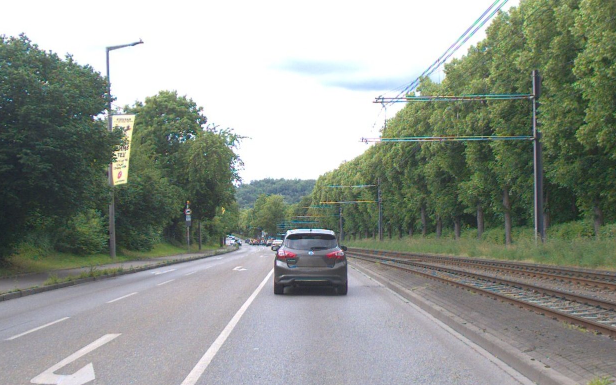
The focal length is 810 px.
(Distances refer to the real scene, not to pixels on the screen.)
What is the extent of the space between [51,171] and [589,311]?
1940 cm

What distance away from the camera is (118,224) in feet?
155

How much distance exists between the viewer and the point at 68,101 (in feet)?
88.6

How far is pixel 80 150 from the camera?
27.0 metres

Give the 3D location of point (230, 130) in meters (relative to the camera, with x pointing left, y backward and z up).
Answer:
(7.43, -78.61, 5.66)

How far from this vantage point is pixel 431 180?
69.7 m

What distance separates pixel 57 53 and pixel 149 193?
2076 centimetres

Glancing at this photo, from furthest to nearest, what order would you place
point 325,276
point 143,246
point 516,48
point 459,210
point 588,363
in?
1. point 459,210
2. point 143,246
3. point 516,48
4. point 325,276
5. point 588,363

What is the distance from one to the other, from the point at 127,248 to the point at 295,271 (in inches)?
1527

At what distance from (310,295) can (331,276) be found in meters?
0.74

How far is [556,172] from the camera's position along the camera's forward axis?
38015mm

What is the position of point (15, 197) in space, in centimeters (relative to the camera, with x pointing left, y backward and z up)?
(941, -2637, -17)

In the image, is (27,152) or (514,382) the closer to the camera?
(514,382)

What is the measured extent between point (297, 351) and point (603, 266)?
20140 mm

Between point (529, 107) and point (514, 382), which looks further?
point (529, 107)

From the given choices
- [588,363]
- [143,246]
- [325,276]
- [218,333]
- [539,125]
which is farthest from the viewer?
[143,246]

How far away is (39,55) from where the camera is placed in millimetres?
28916

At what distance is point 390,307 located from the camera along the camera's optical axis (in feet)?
51.4

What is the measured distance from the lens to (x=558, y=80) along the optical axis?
3621 centimetres

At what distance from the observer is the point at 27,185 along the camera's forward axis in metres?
26.7

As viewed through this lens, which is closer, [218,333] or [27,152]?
[218,333]

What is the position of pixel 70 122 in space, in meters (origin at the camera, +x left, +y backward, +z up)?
(8.00, -27.66, 2.25)

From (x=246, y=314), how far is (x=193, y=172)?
2486 inches
